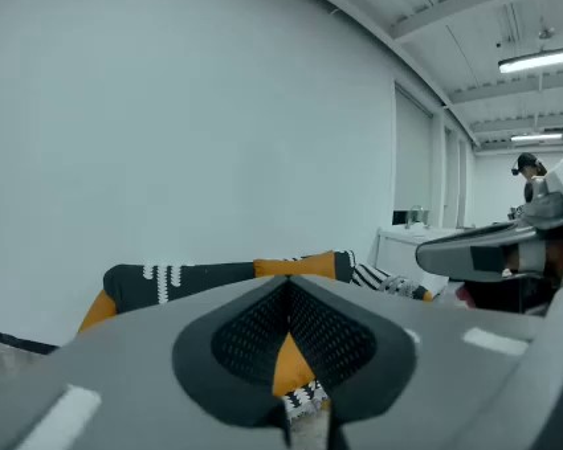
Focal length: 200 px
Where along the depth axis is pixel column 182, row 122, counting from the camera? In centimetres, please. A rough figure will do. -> From where the picture was taken, pixel column 182, row 122 is about 85 cm away.
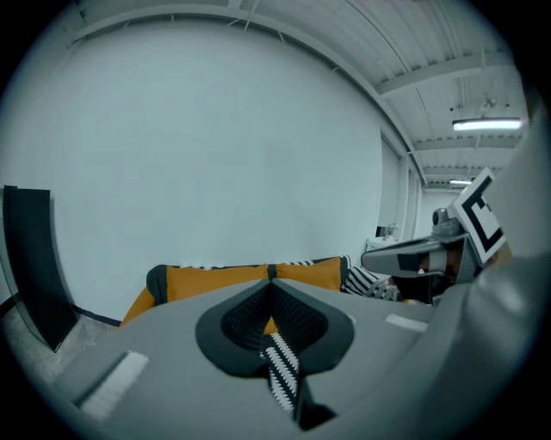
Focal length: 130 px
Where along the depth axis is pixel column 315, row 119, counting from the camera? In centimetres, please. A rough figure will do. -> From where the picture was taken, pixel column 315, row 119 is about 89 cm away.
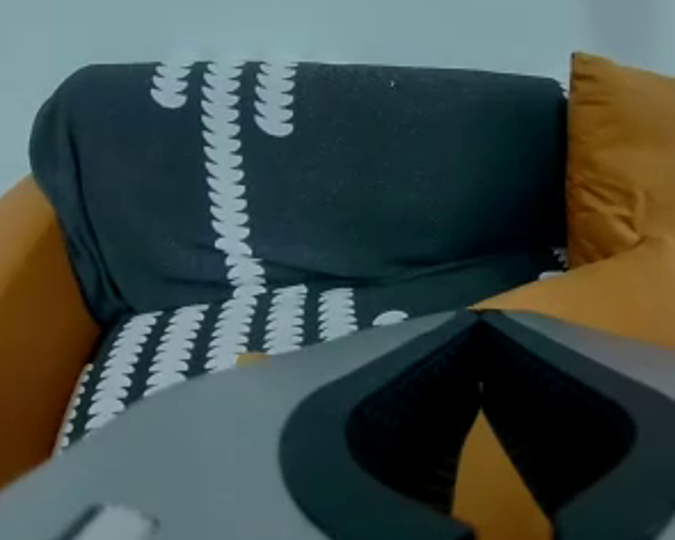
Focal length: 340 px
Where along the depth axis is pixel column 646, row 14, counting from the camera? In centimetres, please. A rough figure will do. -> From where the picture was taken, pixel column 646, row 14 is about 35 cm away.
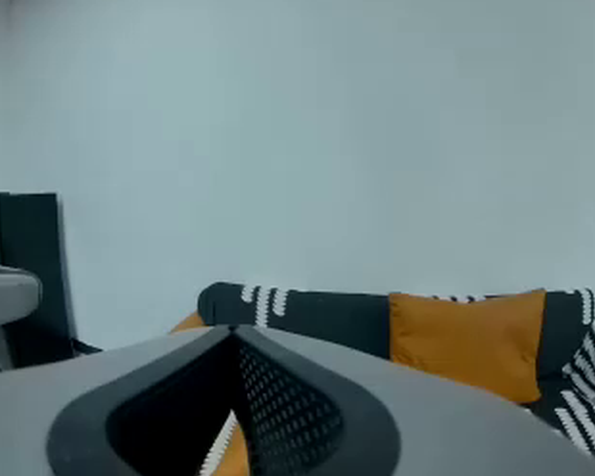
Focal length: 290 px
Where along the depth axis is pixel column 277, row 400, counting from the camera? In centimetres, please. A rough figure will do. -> From where the picture was taken, pixel column 277, row 400 is about 9 cm away.
